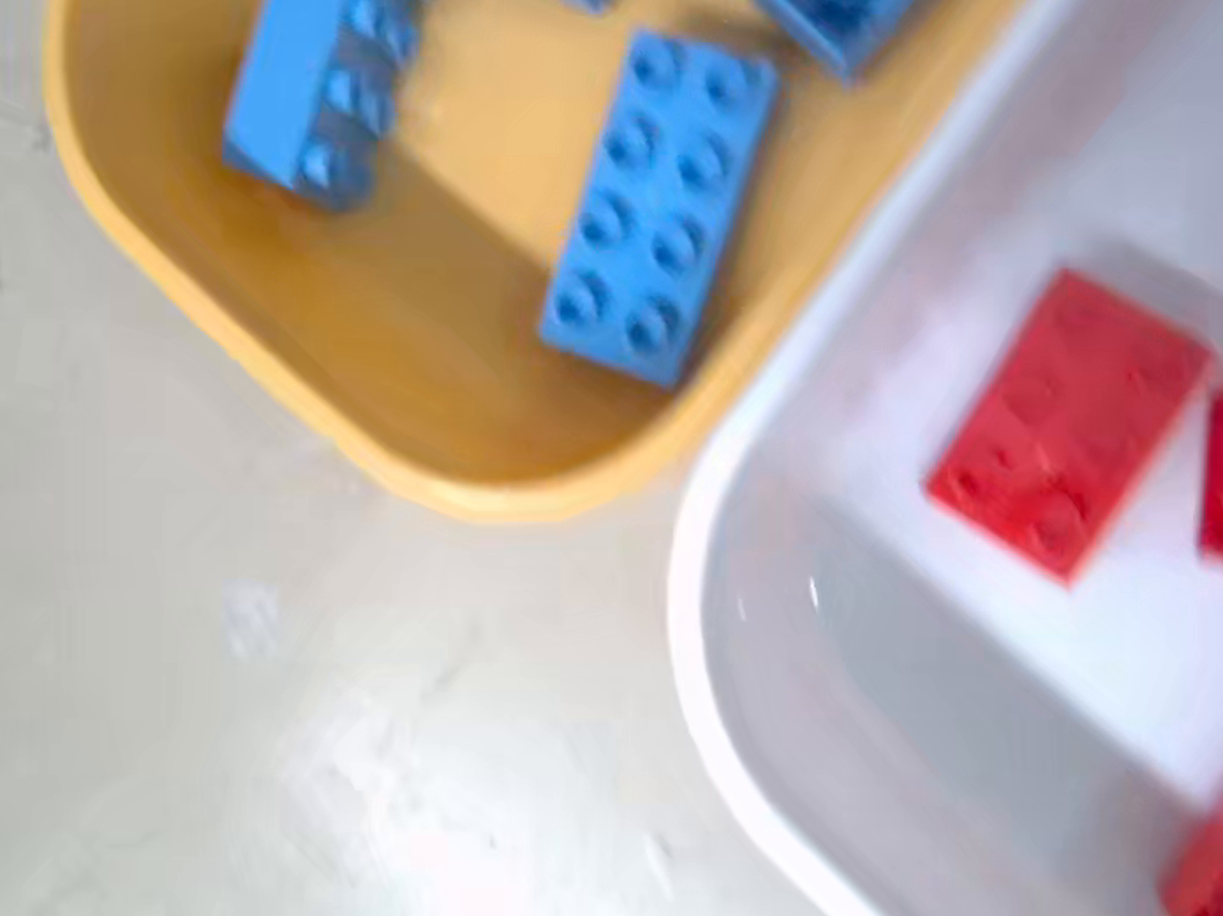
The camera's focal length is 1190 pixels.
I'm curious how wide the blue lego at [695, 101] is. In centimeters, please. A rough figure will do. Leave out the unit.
3
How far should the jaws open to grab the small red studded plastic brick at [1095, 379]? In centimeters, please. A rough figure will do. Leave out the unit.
3
